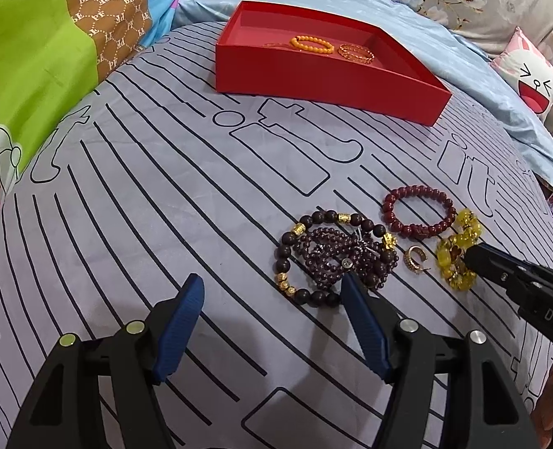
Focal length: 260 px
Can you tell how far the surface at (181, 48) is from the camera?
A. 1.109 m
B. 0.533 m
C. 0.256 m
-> C
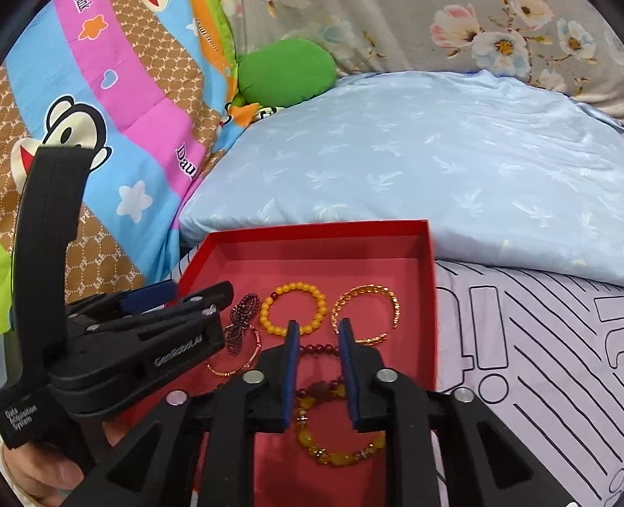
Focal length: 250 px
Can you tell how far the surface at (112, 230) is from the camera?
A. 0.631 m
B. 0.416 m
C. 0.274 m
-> C
